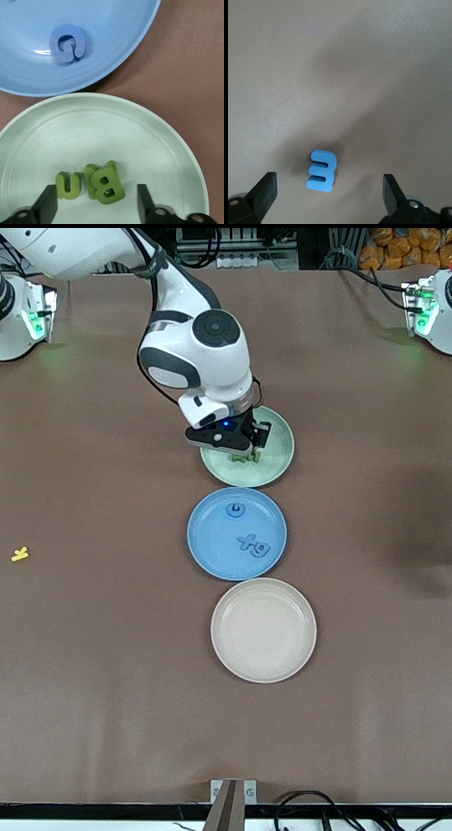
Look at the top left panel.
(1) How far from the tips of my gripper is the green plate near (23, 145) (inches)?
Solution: 3.2
